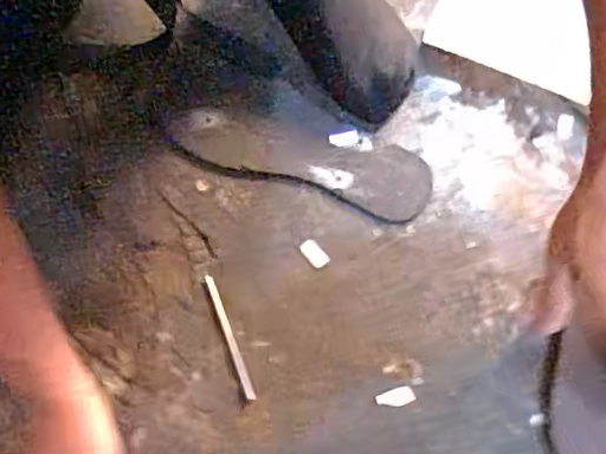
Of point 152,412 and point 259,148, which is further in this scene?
point 259,148

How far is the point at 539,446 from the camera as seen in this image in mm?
518

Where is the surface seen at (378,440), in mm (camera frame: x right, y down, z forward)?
(57, 161, 516)

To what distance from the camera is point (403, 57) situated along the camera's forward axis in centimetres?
61.9

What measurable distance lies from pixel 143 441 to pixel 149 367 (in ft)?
0.183

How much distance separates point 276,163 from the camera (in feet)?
1.988

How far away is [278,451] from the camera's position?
0.510m

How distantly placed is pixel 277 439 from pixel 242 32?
0.351m

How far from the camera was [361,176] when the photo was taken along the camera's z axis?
1.973ft

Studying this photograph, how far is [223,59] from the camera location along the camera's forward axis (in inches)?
24.06

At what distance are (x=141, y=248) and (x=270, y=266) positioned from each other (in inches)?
4.24

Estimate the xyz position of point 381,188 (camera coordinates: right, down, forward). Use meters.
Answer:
(0.069, -0.034, 0.600)

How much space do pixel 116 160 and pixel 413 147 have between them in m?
0.264

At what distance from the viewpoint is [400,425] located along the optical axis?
522 millimetres

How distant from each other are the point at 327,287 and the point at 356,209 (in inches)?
2.95

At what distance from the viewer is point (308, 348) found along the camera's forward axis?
543 mm

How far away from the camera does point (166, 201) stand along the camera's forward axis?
581mm

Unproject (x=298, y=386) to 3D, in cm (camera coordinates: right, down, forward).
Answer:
(-0.3, 12.4, 53.1)

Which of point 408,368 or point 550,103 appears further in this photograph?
point 550,103

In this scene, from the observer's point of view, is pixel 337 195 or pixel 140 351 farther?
pixel 337 195

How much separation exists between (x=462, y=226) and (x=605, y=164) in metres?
0.152
